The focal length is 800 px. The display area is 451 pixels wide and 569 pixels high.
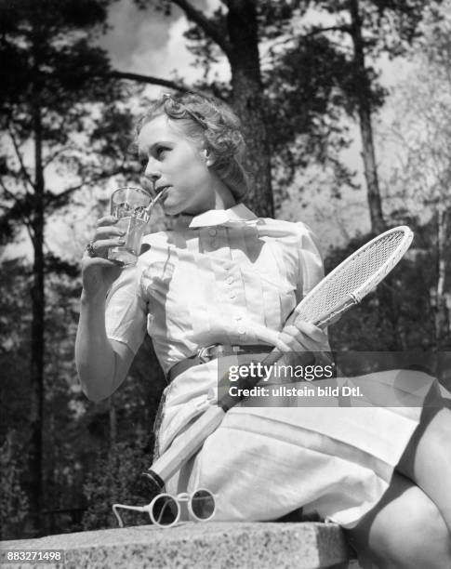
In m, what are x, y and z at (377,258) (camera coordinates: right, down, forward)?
(0.38, -0.06, 2.02)

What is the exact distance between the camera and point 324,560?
1.40m

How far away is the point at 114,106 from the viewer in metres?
10.7

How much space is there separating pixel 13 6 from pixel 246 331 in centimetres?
924

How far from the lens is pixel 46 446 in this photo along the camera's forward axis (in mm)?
28688

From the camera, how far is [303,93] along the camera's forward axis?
9.25 m

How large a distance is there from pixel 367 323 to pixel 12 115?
544 cm

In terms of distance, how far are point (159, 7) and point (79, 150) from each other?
411 cm

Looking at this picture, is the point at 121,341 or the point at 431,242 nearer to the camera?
the point at 121,341

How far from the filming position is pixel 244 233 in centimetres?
234

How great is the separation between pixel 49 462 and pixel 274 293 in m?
27.2

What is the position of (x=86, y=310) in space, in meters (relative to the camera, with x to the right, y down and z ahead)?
(-0.35, 0.07, 2.01)

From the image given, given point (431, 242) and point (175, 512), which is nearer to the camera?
point (175, 512)

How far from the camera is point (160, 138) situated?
2.35 m

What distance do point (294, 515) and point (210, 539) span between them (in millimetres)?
303

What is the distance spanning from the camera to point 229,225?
232 centimetres

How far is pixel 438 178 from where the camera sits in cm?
1208

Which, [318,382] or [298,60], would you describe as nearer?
[318,382]

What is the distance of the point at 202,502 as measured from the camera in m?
1.64

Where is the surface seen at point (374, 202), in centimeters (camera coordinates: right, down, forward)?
(223, -123, 1205)

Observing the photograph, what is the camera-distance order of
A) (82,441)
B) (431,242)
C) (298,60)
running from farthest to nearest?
(82,441) → (431,242) → (298,60)

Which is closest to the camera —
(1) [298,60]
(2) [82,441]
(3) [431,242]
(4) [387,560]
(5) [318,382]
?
(4) [387,560]

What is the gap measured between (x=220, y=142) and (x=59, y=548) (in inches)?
53.4
